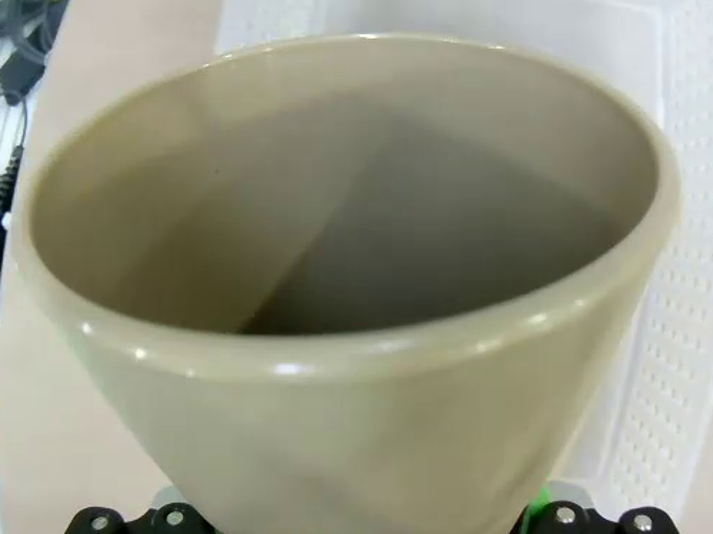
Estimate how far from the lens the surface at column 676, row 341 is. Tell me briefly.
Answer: The surface at column 676, row 341 sits about 19 centimetres away.
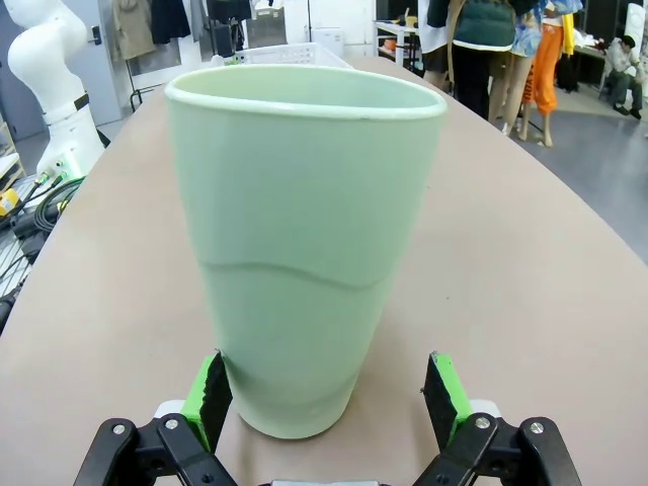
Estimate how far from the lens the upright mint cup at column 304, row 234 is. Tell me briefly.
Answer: The upright mint cup at column 304, row 234 sits about 9 centimetres away.
